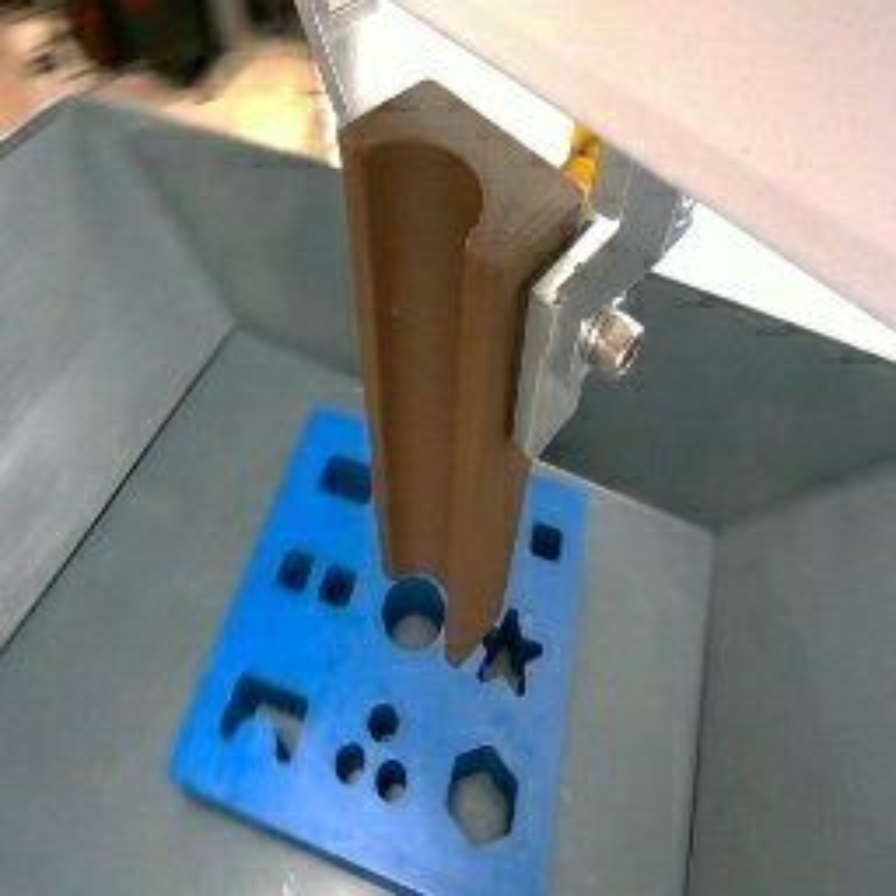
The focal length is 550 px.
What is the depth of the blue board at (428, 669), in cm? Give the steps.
Actual size ~ 22.6 cm
Edge pixels: (234, 611), (566, 711)
Size in the image = sqrt((566 - 234)**2 + (711 - 611)**2) = 347 px
Distance = focal length * actual size / size in the image = 550 * 22.6 / 347 = 35.8 cm
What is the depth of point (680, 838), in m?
0.355
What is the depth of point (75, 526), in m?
0.447
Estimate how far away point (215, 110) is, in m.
1.874
